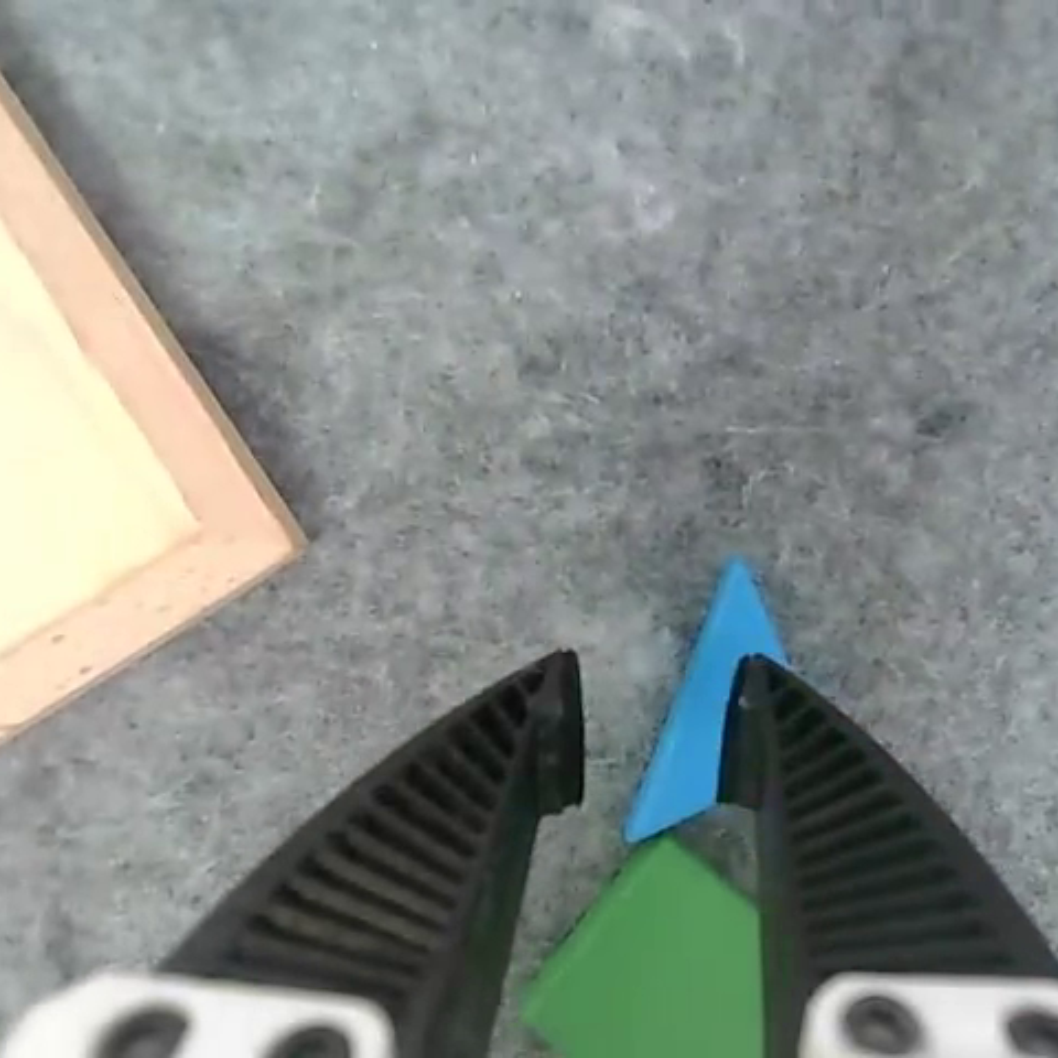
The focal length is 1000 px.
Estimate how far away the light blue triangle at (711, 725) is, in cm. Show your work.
Real size ≈ 3.9 cm
Endpoints: (672, 825), (762, 595)
Size in the image = √((762 − 672)² + (825 − 595)²) = 247 px
Distance = focal length × real size / size in the image = 1000 × 3.9 / 247 = 15.8 cm
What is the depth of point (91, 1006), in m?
0.07
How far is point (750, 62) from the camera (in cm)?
16.6
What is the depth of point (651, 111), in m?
0.17
